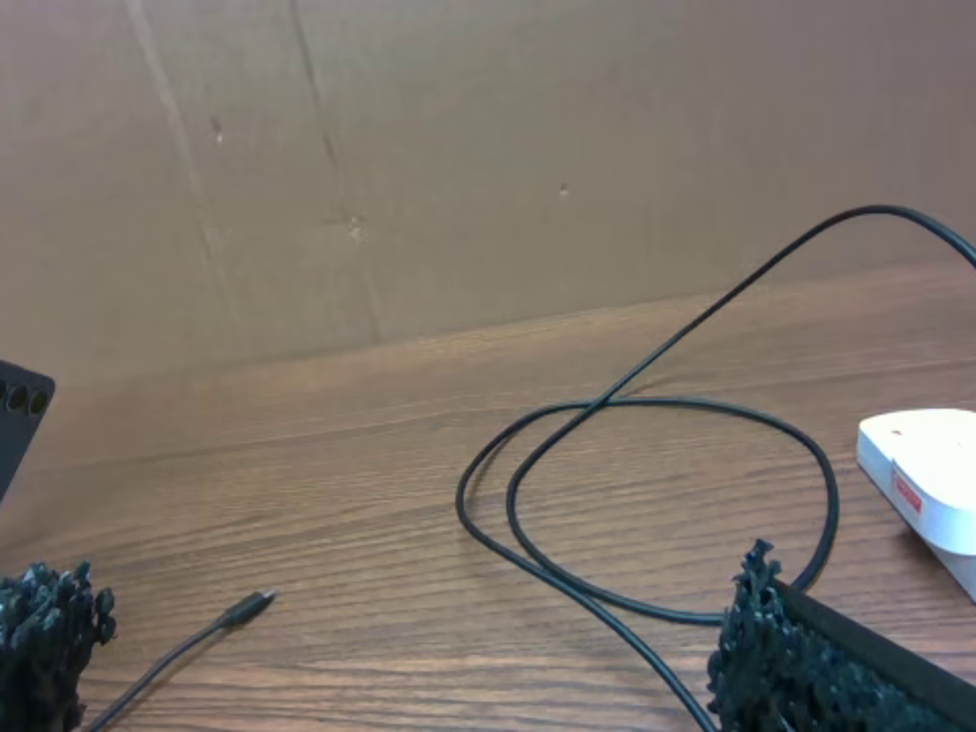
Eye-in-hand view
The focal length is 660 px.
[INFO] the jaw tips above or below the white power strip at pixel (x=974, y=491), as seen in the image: below
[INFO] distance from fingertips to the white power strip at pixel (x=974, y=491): 28 centimeters
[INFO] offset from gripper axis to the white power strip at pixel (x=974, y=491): 22 centimeters to the right; 8 centimeters down
